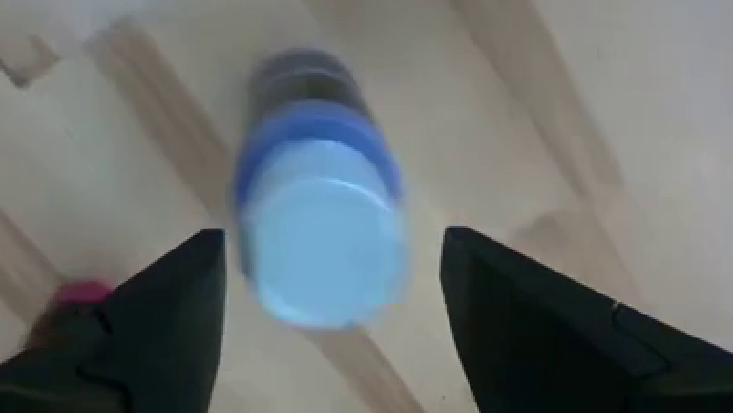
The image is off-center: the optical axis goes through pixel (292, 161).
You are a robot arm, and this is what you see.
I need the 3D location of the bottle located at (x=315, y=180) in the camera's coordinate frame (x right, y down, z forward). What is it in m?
(0.004, 0.004, 0.100)

